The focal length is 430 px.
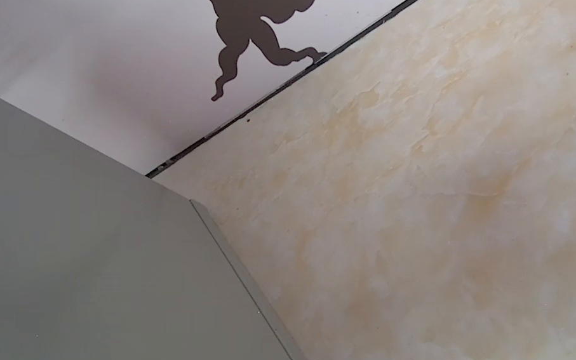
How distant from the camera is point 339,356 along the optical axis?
0.351 m

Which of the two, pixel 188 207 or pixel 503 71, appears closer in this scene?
pixel 503 71

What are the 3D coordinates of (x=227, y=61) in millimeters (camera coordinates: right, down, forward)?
(-79, -158, 655)

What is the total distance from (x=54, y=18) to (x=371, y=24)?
0.409m

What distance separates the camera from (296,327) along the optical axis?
39.9cm

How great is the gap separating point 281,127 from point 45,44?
0.341 meters

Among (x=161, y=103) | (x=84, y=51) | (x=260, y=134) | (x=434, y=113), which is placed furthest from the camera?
(x=161, y=103)

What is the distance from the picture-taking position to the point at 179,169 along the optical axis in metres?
0.733

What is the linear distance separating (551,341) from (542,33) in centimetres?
24.8

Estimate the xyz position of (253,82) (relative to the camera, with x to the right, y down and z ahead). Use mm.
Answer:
(-45, -134, 670)

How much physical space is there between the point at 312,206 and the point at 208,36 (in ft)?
0.975

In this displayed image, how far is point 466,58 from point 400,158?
11.1cm

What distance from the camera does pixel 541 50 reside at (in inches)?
13.35

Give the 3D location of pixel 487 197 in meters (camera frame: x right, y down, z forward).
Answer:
(0.159, 0.012, 0.316)

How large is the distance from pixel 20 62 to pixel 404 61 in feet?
1.774

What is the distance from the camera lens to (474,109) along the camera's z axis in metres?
0.363

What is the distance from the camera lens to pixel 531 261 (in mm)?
269

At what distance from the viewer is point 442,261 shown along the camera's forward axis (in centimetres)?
32.0

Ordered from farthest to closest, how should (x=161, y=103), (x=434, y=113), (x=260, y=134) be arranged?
1. (x=161, y=103)
2. (x=260, y=134)
3. (x=434, y=113)

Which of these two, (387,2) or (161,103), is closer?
(387,2)

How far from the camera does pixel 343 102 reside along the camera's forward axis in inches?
19.90

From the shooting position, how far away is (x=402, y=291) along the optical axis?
334 mm
